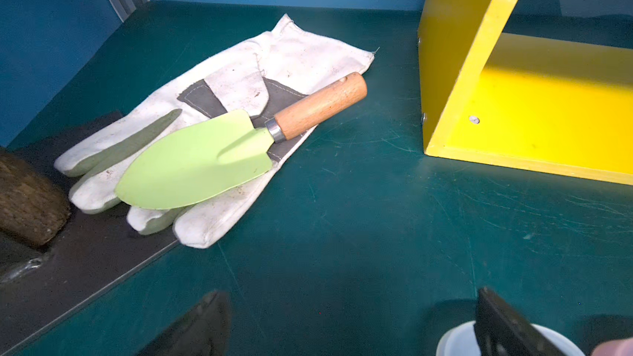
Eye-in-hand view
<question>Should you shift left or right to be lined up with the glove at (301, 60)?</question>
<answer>Left.</answer>
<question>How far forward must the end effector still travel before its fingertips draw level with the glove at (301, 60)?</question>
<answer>0.224 metres.</answer>
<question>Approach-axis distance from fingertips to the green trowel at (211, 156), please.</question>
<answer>0.102 metres.</answer>
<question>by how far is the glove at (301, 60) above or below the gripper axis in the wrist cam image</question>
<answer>Up by 0.048 metres.</answer>
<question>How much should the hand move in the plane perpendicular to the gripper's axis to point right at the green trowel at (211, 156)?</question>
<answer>Left by 0.104 metres, then up by 0.001 metres.</answer>
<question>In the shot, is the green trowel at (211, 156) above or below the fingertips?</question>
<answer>Above.</answer>
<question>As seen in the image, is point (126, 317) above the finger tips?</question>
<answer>No.</answer>
